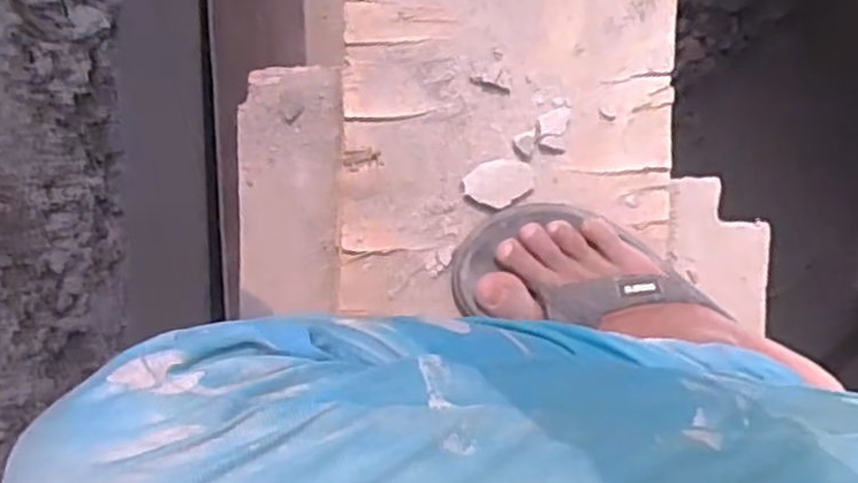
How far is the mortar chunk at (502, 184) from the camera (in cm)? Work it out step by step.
Opposite edges: (461, 184), (535, 184)
True size ≈ 5.4 cm
Size in the image = 535 - 461 = 74 px
Focal length ≈ 810 px
Depth = focal length * true size / size in the image = 810 * 5.4 / 74 = 59.1 cm
